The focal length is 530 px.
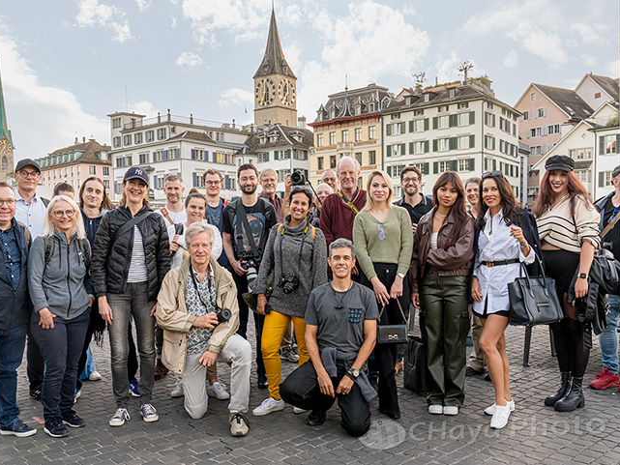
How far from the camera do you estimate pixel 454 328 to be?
5.14 meters

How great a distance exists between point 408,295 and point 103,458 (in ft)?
10.6

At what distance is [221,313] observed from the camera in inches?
203

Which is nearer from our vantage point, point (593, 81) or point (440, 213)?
point (440, 213)

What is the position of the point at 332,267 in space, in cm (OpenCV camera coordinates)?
(21, 32, 496)

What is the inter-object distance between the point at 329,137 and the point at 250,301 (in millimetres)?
57209

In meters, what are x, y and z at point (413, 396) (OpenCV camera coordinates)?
(1.09, 1.74, 5.67)

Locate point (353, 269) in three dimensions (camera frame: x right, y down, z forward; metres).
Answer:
(0.44, 0.37, 5.45)

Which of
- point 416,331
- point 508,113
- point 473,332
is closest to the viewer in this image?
point 473,332

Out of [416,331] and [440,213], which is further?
[416,331]

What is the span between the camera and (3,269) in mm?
4499

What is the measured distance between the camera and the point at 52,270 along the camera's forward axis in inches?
185

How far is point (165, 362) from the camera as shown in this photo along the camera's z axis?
510cm

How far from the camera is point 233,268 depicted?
6226mm

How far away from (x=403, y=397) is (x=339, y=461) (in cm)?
169

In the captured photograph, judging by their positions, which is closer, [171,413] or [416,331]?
[171,413]

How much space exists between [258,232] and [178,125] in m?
64.9

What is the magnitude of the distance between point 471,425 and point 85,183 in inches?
182

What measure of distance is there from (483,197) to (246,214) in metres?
2.64

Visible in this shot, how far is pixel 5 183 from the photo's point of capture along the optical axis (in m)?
4.64

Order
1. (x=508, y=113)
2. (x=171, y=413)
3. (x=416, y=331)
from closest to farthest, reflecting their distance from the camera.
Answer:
(x=171, y=413)
(x=416, y=331)
(x=508, y=113)

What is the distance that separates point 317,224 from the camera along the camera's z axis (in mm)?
6383

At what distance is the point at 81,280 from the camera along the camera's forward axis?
489 cm
